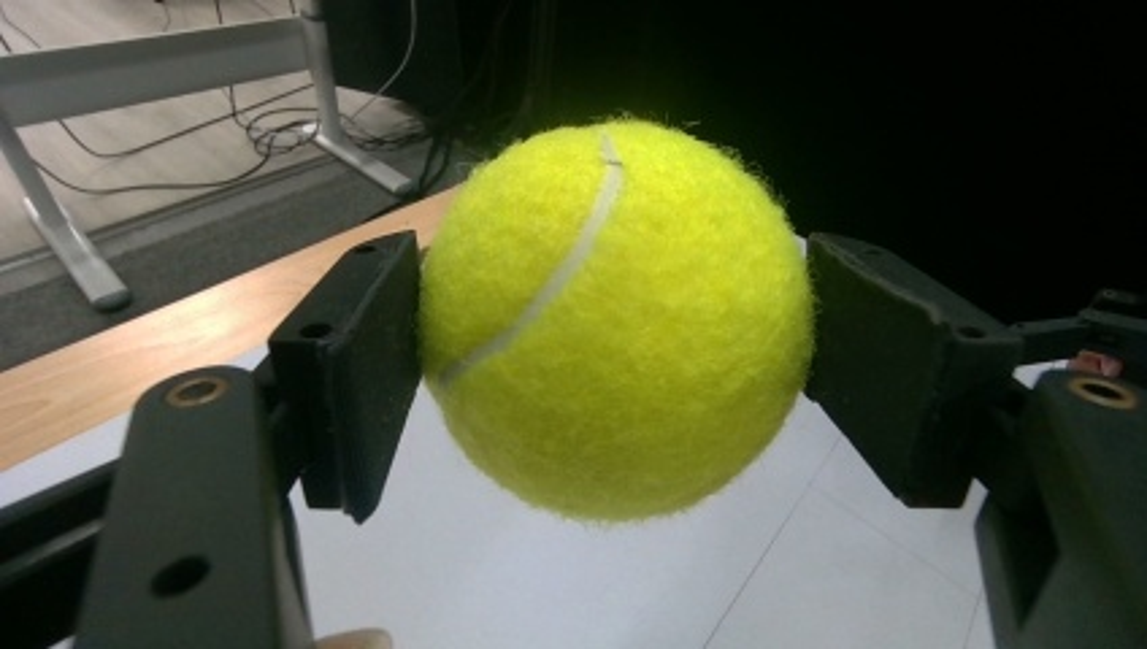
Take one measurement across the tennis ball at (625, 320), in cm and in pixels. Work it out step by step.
Real size ≈ 6.7 cm
Endpoints: (420, 320), (812, 320)
Size in the image = 812 - 420 = 392 px
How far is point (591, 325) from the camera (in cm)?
8.4
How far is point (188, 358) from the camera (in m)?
0.376
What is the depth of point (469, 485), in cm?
30.7
